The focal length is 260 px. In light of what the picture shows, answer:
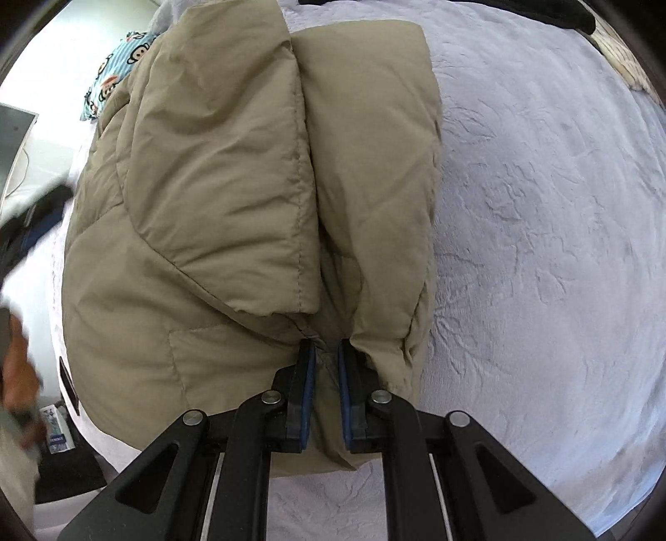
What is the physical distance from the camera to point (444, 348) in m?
0.121

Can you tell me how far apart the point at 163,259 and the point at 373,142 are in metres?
0.110

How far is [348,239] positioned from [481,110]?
0.473 feet

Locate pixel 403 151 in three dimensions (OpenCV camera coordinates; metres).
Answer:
(0.027, -0.047, 0.079)

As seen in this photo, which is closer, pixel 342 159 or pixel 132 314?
pixel 342 159

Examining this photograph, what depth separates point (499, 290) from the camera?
115mm

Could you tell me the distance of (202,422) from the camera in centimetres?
6.5

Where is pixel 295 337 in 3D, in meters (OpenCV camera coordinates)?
(-0.013, 0.022, 0.108)

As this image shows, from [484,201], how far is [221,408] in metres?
0.178

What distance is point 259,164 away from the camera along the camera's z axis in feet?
0.310

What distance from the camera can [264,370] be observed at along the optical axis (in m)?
0.110

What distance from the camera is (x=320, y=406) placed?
10.0cm

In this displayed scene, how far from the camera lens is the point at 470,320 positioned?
11.8cm

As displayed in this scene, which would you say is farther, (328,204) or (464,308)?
(464,308)

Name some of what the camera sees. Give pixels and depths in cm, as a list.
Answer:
- khaki puffer jacket (217, 178): 9.8 cm

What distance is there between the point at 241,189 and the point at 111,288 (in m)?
0.104

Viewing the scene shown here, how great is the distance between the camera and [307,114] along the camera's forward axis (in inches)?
3.55

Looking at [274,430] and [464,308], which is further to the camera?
[464,308]
